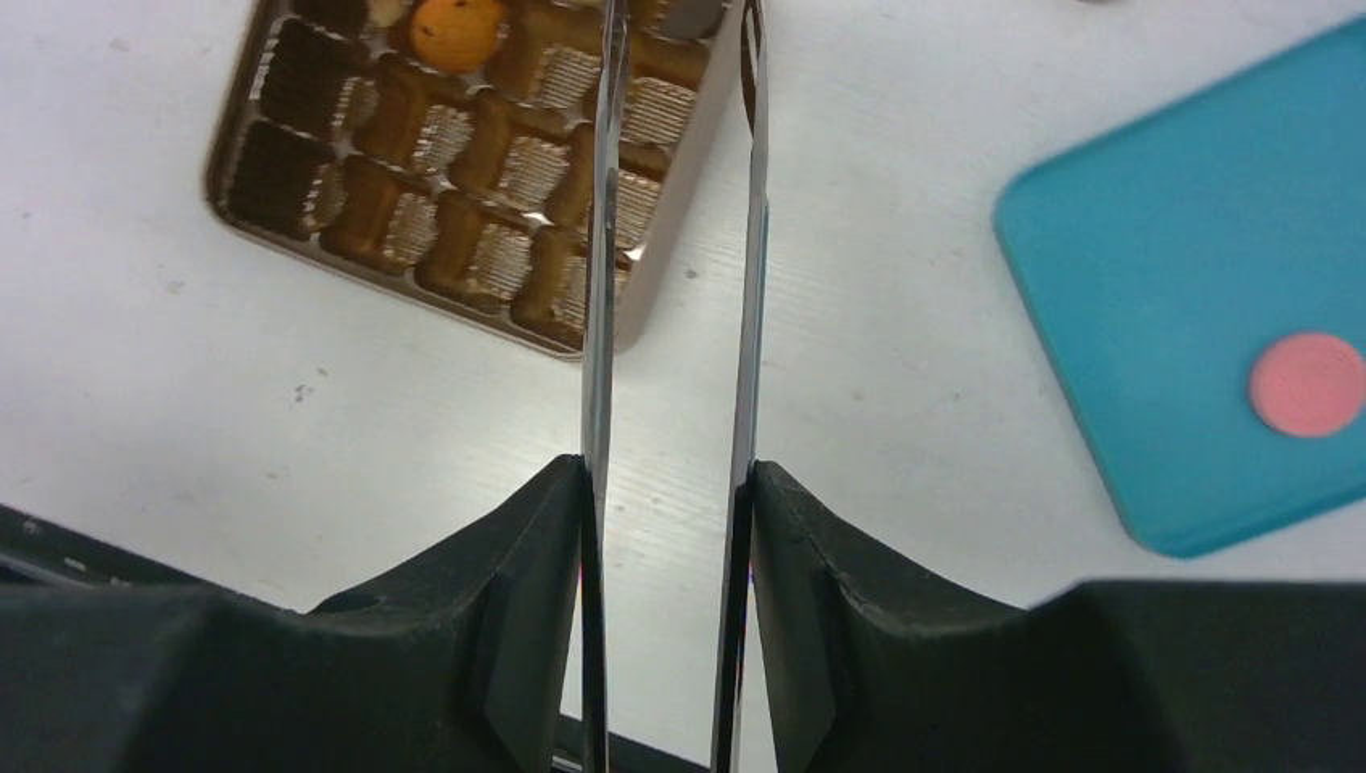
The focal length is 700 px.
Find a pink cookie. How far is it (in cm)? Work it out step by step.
Position in the image: (1308, 384)
Endpoints: (1307, 334), (1307, 437)
Size in pixels = 437 - 334 = 103 px
Physical size ≈ 4.4 cm
Depth = focal length · physical size / size in pixels = 700 · 4.4 / 103 = 29.9 cm
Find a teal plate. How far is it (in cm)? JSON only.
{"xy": [1128, 274], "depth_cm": 30.3}
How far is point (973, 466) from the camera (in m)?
0.316
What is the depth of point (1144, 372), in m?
0.305
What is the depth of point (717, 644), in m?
0.331
